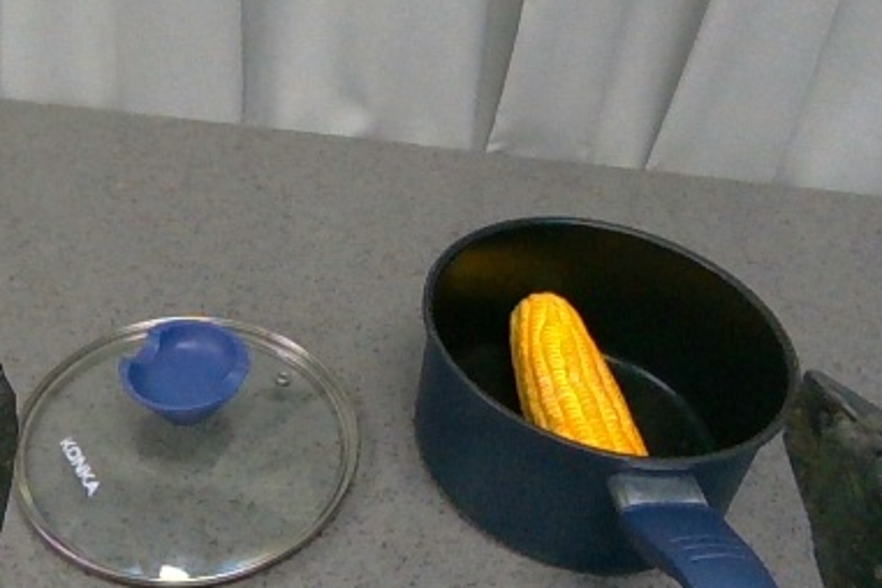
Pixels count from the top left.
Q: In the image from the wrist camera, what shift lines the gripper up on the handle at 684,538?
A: Right 12.2 centimeters; down 18.9 centimeters
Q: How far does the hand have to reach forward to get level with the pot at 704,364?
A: Approx. 29.7 centimeters
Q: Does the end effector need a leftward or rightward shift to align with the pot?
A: Right
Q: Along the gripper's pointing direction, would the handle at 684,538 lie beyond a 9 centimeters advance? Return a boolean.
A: True
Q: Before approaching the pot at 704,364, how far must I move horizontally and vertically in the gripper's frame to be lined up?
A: Right 19.4 centimeters; down 23.0 centimeters
